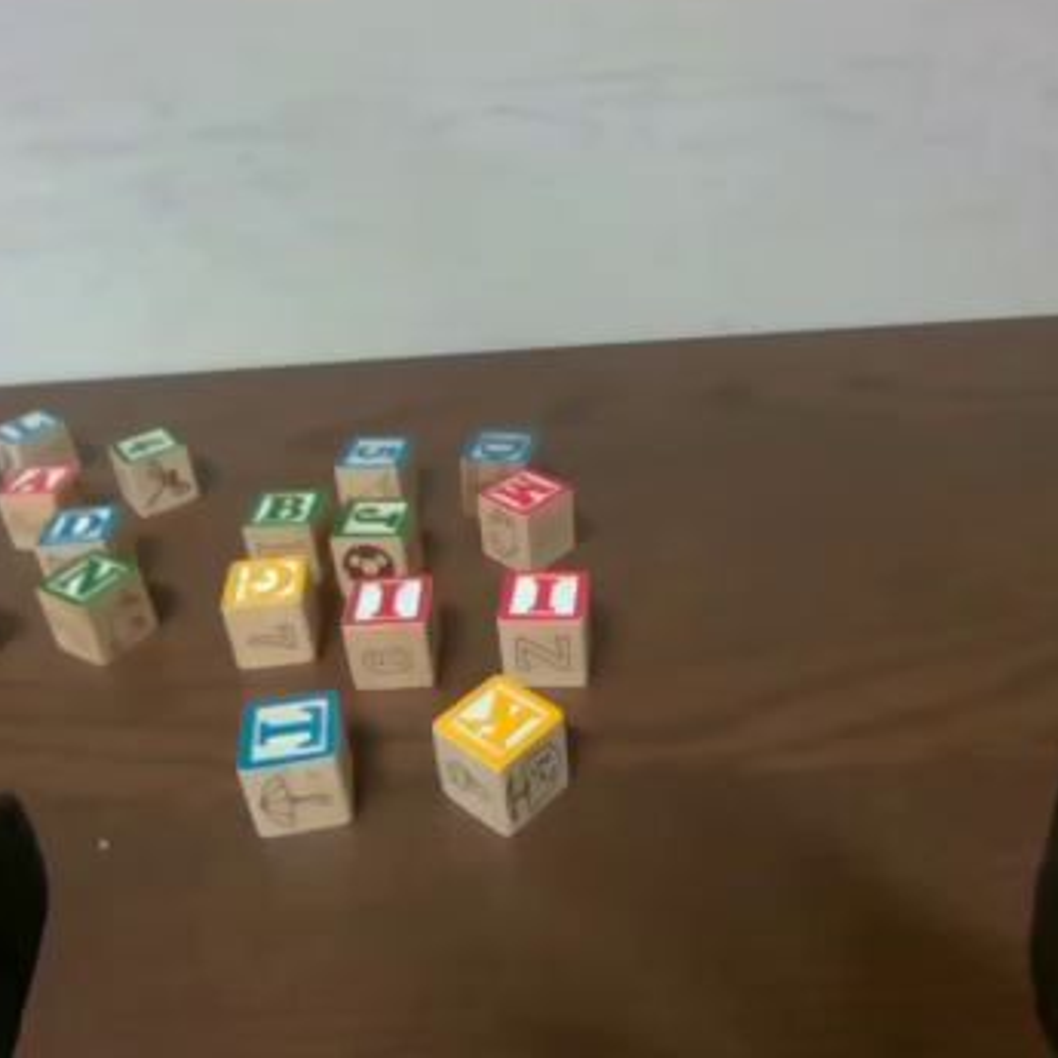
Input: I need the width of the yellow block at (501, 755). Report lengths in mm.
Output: 43mm
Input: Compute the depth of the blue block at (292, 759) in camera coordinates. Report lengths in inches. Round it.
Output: 12in
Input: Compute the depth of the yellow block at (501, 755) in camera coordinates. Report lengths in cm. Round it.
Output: 29cm
